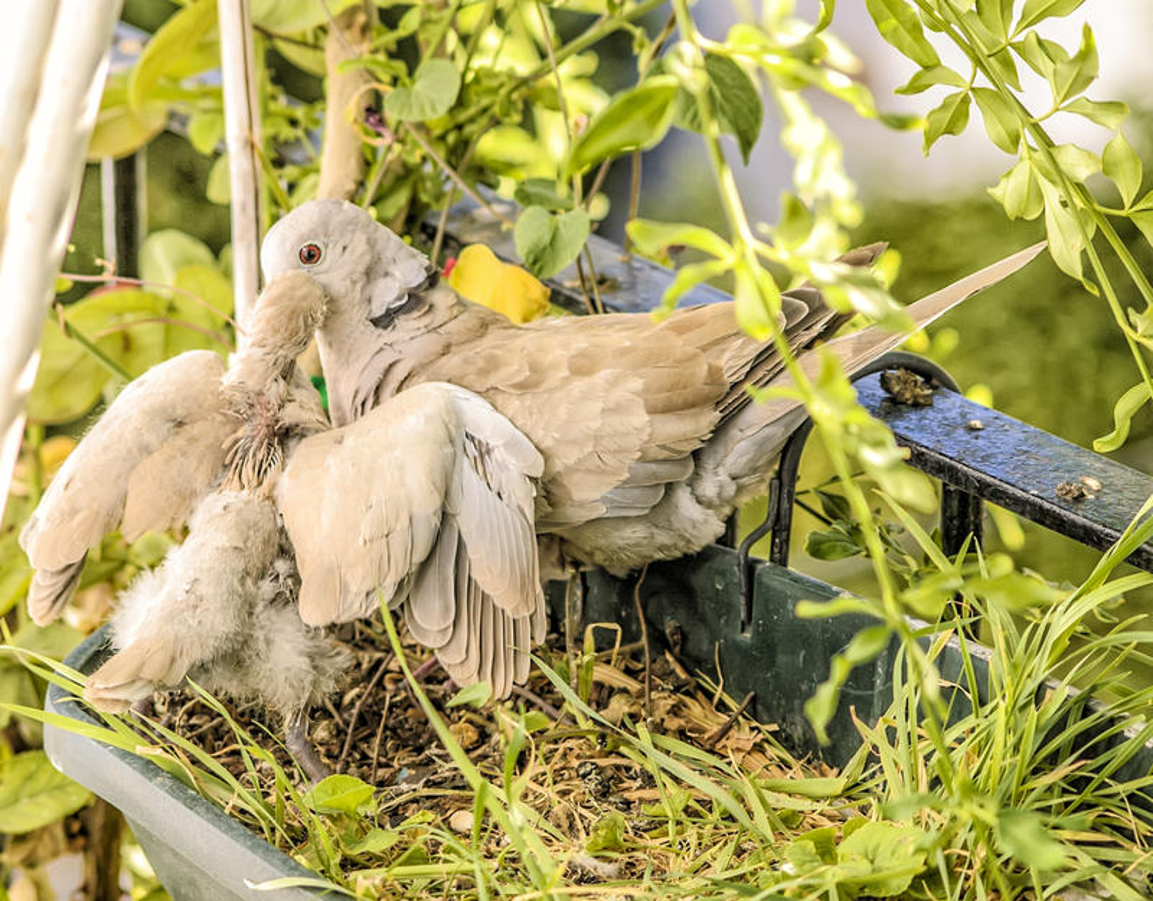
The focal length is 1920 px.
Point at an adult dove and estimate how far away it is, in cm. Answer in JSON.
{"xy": [578, 379], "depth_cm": 73.5}
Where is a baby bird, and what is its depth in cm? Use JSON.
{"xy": [337, 521], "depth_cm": 68.6}
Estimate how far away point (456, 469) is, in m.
0.700
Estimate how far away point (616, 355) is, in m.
0.737
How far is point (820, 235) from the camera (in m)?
0.498
